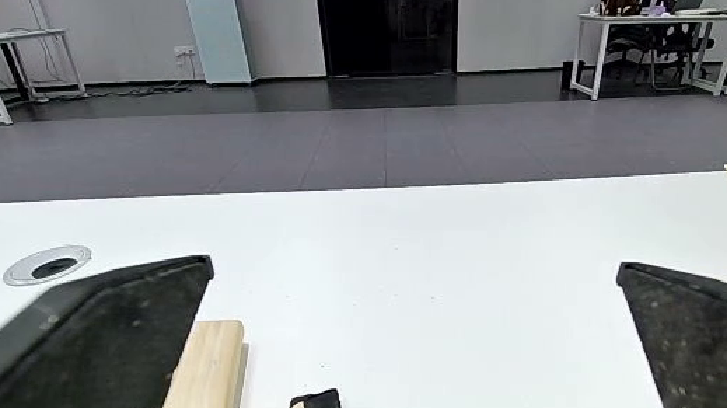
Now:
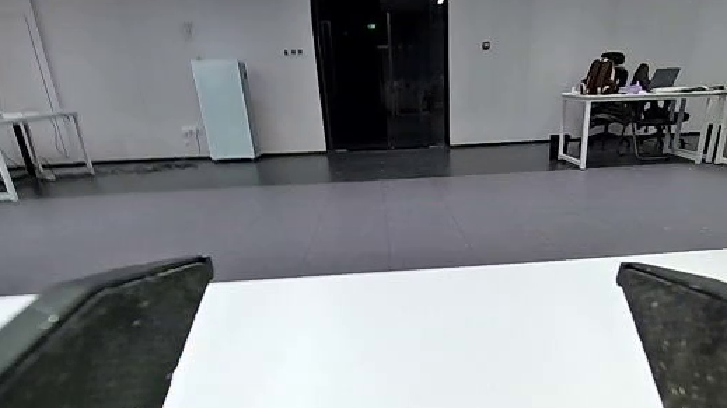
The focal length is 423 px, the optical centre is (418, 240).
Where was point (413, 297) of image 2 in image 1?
[370, 212]
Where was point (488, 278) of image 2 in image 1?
[452, 195]
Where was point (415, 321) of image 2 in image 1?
[366, 235]
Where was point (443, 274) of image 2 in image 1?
[407, 190]
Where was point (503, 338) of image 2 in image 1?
[453, 252]
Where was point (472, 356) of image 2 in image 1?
[417, 268]
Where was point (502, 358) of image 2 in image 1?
[447, 270]
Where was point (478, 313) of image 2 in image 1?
[433, 228]
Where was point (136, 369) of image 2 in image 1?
on the gripper
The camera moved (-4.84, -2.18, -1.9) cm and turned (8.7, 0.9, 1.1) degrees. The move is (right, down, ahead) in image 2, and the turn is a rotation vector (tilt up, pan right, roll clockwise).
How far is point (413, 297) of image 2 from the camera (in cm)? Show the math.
Match in image 1: (370, 212)
Lens distortion: small
Without the rotation = (370, 212) rotated by (-8.7, -0.9, -1.1) degrees = (363, 277)
Parallax in x = 363 - 413 = -50 px
Pixels from centre = 363 - 418 = -55 px
Depth = (focal length * move right - pixels from centre * move ahead) / parallax = (423 * (-4.84) - (-55) * (-1.9)) / (-50) = (-2047.32 - 104.5) / (-50) = -2151.82 / (-50) = 43.0 cm
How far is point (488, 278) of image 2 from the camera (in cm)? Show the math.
Match in image 1: (452, 195)
Lens distortion: small
Without the rotation = (452, 195) rotated by (-8.7, -0.9, -1.1) degrees = (445, 259)
Parallax in x = 445 - 488 = -43 px
Pixels from centre = 445 - 418 = 27 px
Depth = (focal length * move right - pixels from centre * move ahead) / parallax = (423 * (-4.84) - 27 * (-1.9)) / (-43) = (-2047.32 - (-51.3)) / (-43) = -1996.02 / (-43) = 46.4 cm
